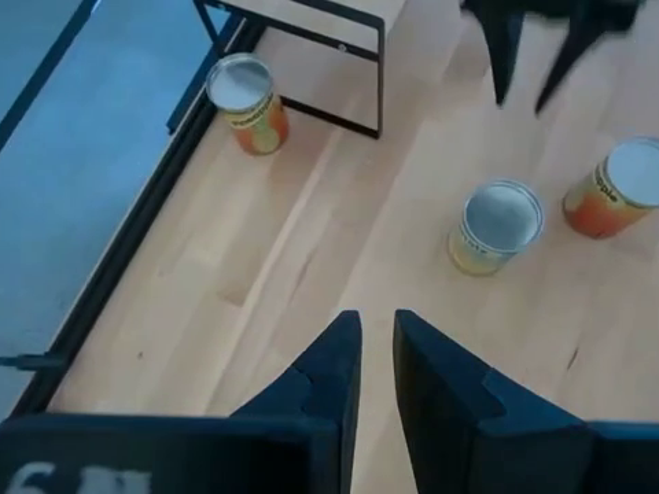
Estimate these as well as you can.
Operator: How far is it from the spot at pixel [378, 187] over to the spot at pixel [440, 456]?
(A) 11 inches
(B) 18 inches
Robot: B
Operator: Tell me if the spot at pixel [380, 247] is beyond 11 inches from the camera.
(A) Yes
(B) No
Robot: A
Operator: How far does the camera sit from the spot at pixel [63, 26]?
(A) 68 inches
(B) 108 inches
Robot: A
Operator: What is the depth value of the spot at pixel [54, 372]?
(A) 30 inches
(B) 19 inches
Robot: B
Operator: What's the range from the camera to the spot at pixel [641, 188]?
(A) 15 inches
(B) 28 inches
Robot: A
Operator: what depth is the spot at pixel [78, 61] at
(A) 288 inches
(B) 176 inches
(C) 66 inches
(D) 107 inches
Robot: C
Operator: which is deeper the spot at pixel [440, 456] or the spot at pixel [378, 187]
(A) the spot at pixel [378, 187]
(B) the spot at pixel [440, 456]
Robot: A
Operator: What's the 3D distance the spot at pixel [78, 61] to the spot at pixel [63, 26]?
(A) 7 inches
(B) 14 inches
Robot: A
